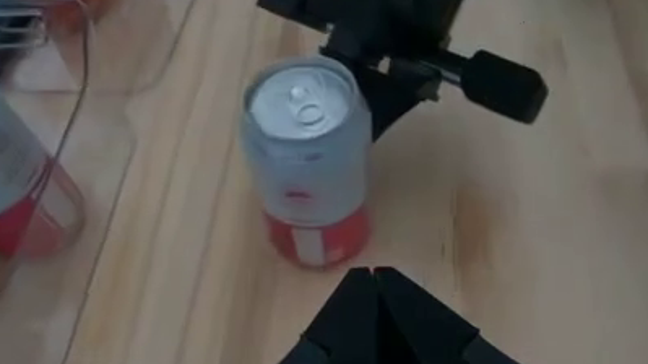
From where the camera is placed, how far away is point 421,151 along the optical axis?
376mm

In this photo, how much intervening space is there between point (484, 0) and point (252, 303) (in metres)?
0.331

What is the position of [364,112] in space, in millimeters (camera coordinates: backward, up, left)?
(-260, 34, -20)

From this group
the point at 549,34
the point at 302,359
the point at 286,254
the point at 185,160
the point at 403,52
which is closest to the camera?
the point at 302,359

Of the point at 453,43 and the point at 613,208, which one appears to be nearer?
the point at 613,208

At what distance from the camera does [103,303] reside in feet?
1.067

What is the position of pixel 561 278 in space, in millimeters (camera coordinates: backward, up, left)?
(-313, -58, -141)

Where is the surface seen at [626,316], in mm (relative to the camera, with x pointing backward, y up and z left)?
(-297, -76, -172)

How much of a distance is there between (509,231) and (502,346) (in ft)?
0.250

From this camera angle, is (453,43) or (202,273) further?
(453,43)

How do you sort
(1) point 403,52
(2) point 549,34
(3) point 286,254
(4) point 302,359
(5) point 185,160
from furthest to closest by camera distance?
(2) point 549,34 > (5) point 185,160 > (3) point 286,254 > (1) point 403,52 > (4) point 302,359

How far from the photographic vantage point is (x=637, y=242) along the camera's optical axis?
0.323 m

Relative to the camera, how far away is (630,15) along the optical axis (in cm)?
44.2

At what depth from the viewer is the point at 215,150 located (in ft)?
1.285

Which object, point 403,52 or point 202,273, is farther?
point 202,273

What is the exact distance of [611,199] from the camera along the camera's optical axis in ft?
1.121

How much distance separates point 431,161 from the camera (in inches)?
14.59

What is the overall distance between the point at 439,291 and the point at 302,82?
0.493 feet

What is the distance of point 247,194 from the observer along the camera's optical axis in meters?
0.367

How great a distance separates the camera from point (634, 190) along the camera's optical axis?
344 millimetres

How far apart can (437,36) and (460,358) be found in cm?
24.9

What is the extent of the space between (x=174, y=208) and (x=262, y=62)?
152 mm

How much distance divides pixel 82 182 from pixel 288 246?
17.6 centimetres
